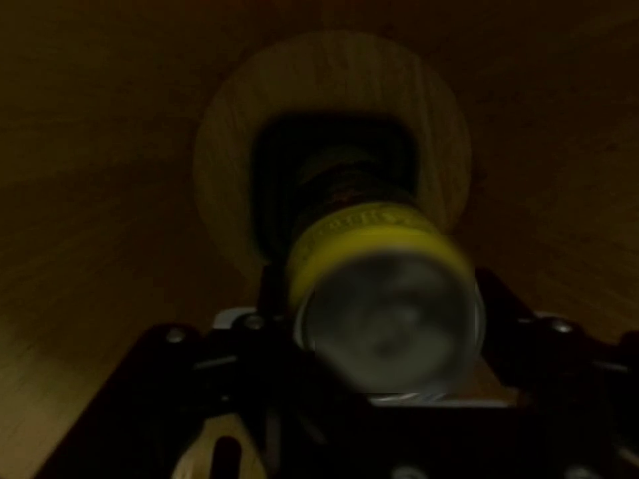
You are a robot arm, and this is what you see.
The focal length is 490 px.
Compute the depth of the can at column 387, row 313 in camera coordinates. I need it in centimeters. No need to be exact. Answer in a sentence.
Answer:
The estimated depth of the can at column 387, row 313 from the camera is 15 cm.
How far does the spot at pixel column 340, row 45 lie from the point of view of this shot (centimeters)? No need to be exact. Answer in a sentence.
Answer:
Measured from the camera, the spot at pixel column 340, row 45 is 25 cm away.
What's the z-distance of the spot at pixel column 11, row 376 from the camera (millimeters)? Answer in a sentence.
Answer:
The spot at pixel column 11, row 376 has a depth from the camera of 172 mm.
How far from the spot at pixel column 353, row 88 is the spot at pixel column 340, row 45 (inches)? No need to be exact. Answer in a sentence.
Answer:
The Euclidean distance from the spot at pixel column 340, row 45 to the spot at pixel column 353, row 88 measures 1 in.
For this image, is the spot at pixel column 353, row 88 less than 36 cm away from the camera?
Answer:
Yes.
